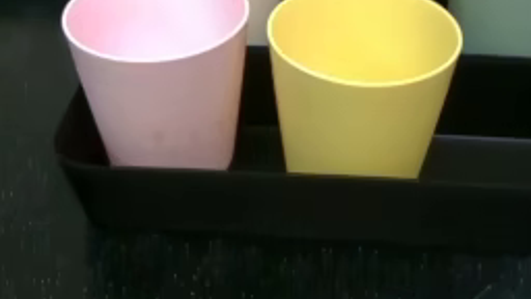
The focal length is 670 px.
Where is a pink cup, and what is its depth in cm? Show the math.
Location: (158, 67)
Opposite edges: (75, 64), (243, 70)
Size in pixels = sqrt((243 - 75)**2 + (70 - 64)**2) = 168 px
Physical size ~ 7.1 cm
Depth = focal length * physical size / size in pixels = 670 * 7.1 / 168 = 28.3 cm
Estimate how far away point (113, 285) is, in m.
0.277
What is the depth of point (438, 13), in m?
0.298
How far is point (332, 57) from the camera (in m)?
0.324
